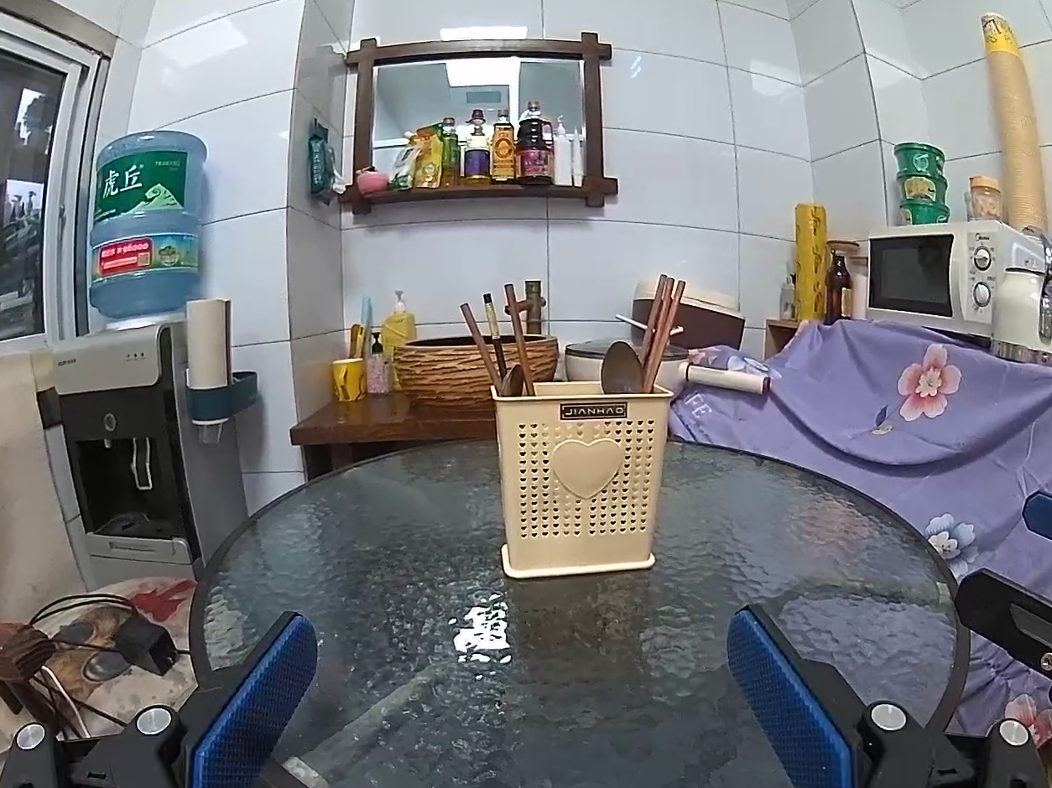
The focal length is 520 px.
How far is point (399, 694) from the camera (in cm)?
29.6
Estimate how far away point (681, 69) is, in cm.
120.2
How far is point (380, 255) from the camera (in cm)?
134.9
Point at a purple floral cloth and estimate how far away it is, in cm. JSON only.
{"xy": [945, 421], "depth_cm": 70.3}
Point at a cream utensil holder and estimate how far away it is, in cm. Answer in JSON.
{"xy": [580, 484], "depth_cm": 41.2}
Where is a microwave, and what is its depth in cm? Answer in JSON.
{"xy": [936, 274], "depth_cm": 80.2}
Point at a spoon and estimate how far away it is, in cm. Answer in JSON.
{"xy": [622, 370], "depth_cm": 43.2}
